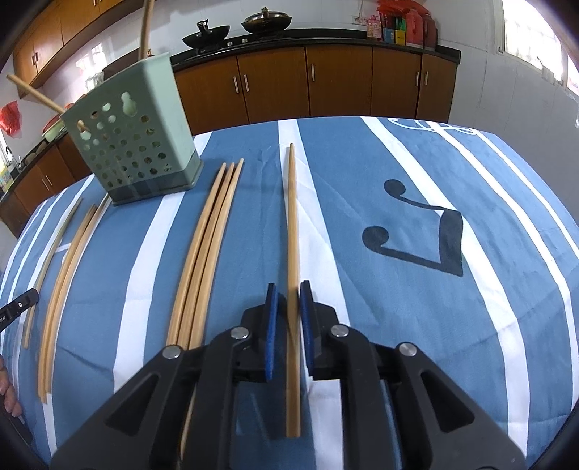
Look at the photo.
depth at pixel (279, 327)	11.7cm
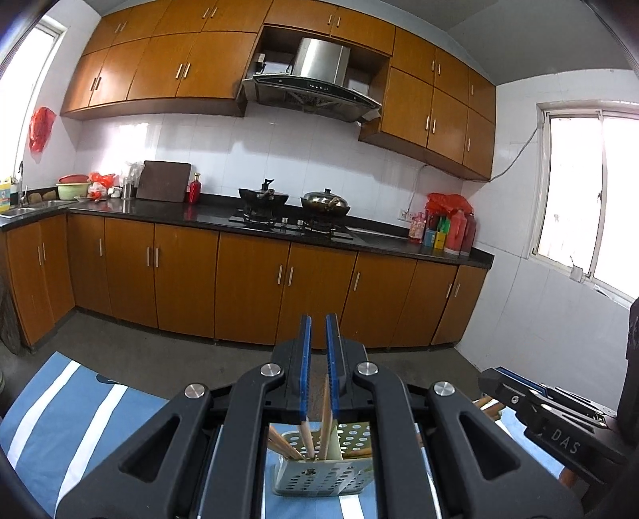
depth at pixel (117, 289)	113.2cm
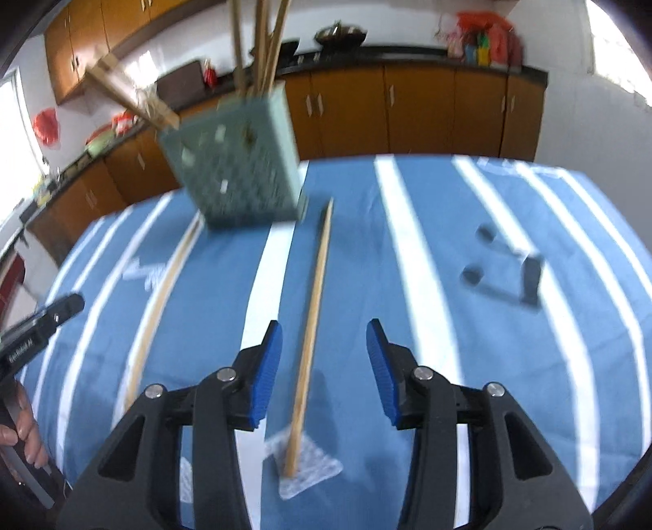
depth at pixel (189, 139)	19.2cm
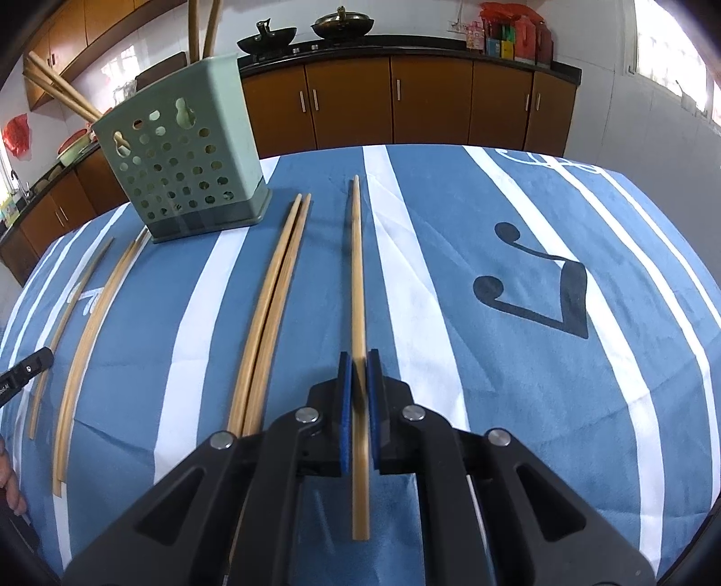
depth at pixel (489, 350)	12.9cm
